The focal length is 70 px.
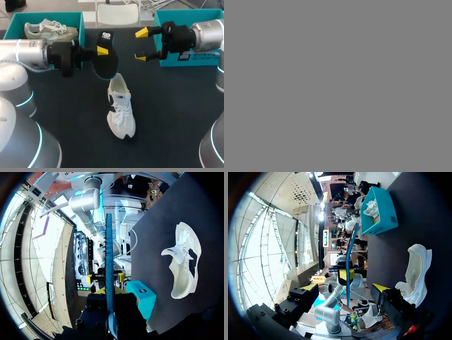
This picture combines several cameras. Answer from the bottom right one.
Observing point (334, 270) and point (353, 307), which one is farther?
point (353, 307)

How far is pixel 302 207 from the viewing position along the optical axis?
14.460 ft

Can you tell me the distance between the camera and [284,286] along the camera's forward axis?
337.7cm

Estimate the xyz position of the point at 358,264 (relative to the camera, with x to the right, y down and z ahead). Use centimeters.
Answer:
(49.3, 24.6, 263.3)

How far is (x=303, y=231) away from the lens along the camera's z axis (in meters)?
5.576

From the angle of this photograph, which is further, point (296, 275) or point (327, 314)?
point (296, 275)

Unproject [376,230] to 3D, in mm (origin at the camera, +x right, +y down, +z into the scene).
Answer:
(243, -213, 506)

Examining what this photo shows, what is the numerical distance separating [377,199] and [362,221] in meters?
0.364

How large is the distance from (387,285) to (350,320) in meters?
1.923

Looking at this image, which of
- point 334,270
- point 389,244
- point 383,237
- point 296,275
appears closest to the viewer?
point 334,270

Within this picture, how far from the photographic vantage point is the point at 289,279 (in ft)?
13.601

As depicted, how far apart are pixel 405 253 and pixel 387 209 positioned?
270 mm

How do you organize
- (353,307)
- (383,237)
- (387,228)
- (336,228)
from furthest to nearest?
(336,228)
(353,307)
(383,237)
(387,228)

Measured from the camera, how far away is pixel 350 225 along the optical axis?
2070 mm

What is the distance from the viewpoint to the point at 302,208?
444.1cm

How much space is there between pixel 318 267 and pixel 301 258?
2.316m

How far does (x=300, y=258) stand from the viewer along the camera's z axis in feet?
18.365

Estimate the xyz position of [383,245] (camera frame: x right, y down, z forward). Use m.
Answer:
(0.316, -0.102, 0.536)

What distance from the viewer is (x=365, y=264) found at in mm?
2095

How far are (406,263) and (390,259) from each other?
16.1 centimetres

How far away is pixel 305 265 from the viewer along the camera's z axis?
6.177 meters

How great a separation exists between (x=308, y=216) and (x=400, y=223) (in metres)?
6.986

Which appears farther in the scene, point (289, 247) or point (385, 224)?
point (289, 247)
